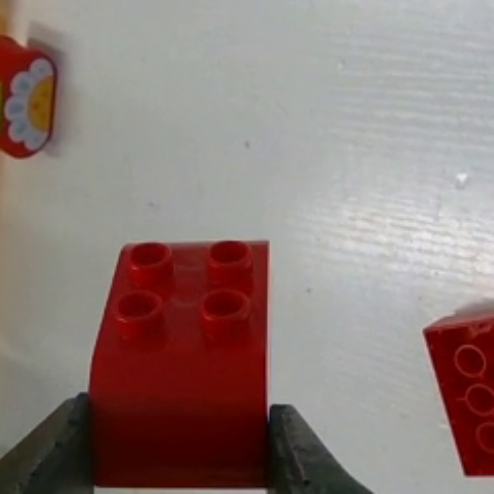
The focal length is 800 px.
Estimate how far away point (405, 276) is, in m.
0.344
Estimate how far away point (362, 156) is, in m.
0.341
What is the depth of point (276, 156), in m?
0.371
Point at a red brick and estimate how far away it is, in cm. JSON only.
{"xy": [180, 360], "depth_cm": 14.3}
